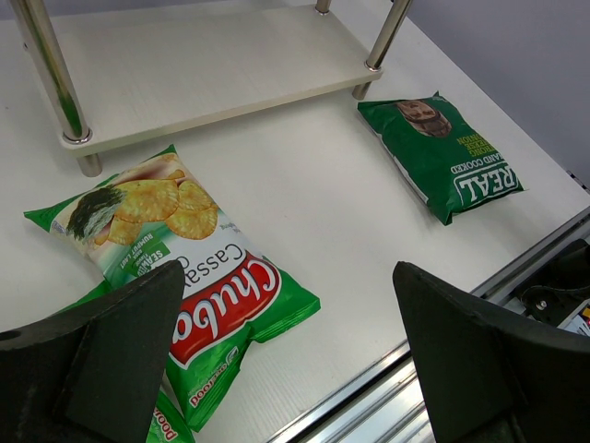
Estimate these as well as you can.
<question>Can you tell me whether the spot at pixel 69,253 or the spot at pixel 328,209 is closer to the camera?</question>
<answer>the spot at pixel 69,253</answer>
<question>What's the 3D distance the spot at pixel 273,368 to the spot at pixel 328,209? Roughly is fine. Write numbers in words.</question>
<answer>two hundred twenty-eight millimetres</answer>
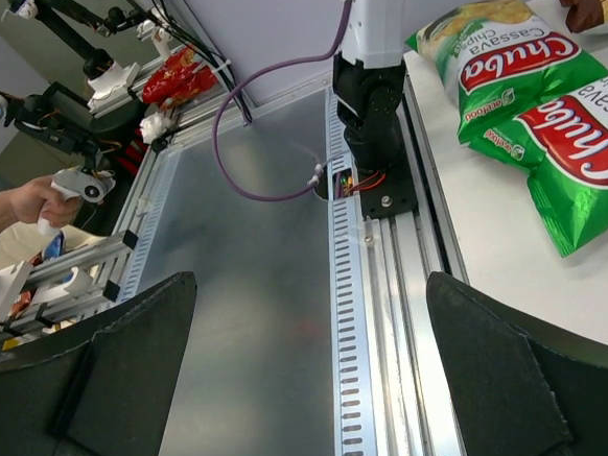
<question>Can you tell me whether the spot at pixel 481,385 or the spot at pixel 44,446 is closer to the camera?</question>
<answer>the spot at pixel 44,446</answer>
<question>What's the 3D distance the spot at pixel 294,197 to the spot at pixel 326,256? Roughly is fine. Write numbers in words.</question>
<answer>one hundred thirty-five millimetres</answer>
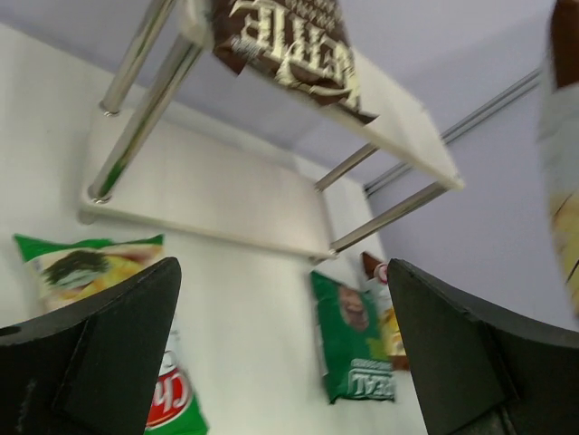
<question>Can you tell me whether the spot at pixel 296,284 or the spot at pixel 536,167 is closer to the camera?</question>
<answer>the spot at pixel 296,284</answer>
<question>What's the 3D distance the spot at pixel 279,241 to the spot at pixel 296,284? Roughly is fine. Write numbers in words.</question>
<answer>one hundred twenty-one millimetres</answer>
